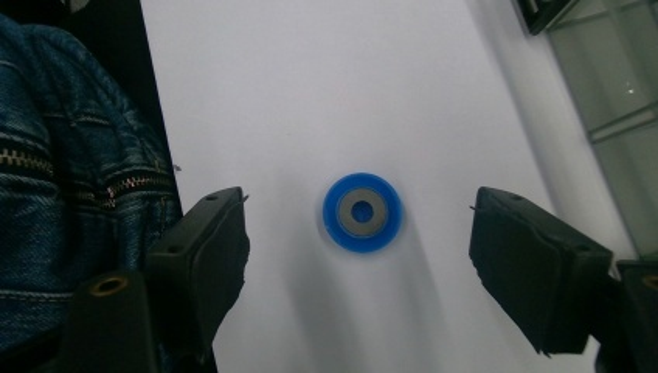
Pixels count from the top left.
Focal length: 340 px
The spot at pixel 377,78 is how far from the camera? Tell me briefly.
0.140 m or so.

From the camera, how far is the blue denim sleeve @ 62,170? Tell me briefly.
About 0.169 m from the camera.

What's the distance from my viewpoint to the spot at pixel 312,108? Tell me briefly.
0.139 m from the camera.

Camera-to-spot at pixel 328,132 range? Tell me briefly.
I'd say 0.137 m.

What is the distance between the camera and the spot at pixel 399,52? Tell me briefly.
Depth: 0.141 m.

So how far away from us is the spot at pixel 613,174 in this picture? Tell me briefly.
0.123 m or so.

